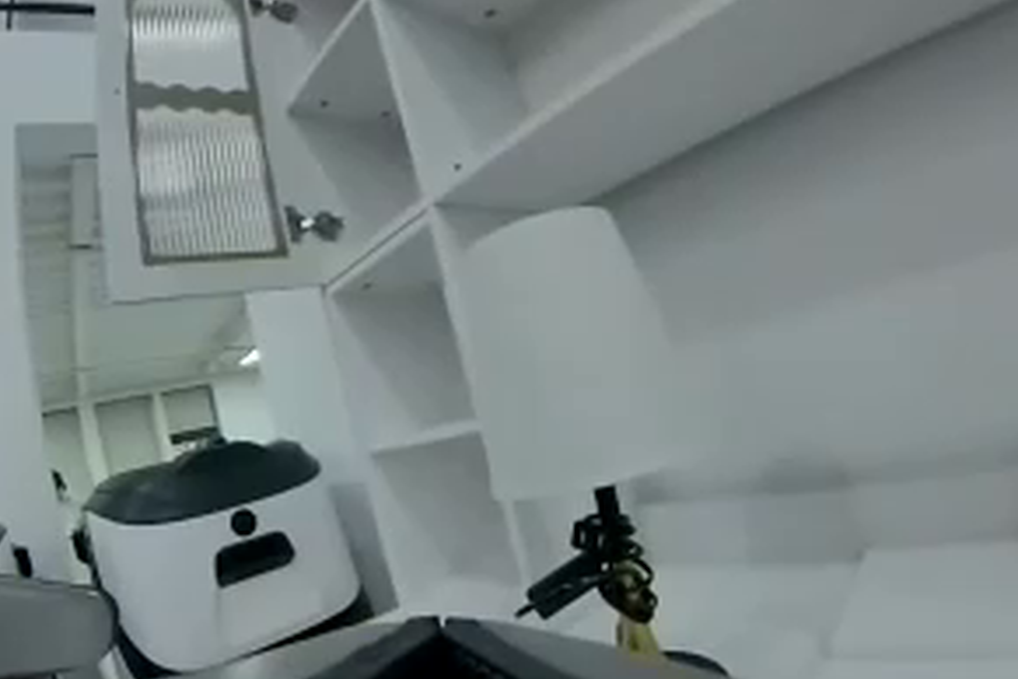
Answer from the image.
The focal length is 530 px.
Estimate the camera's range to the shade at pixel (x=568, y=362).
The estimated depth of the shade at pixel (x=568, y=362) from the camera is 0.306 meters.

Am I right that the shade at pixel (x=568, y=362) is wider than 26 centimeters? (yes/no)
no

